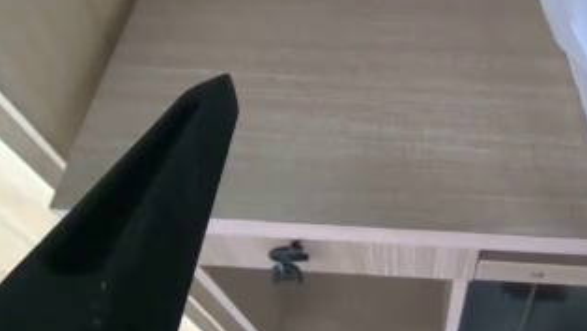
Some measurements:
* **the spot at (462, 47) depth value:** 48.2 cm
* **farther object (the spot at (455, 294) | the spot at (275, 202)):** the spot at (455, 294)
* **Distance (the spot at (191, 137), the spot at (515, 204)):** 34.0 cm
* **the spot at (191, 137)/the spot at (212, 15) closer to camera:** the spot at (191, 137)
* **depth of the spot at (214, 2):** 54.2 cm
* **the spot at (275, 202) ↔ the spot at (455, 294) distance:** 28.4 cm
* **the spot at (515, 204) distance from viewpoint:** 40.8 cm
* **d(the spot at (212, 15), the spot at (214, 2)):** 1.5 cm
